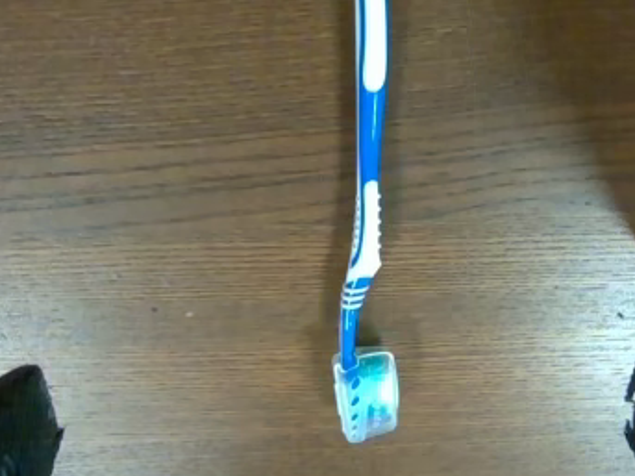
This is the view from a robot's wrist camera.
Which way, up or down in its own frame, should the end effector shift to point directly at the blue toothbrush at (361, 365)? down
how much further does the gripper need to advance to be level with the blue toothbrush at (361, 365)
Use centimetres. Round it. 11
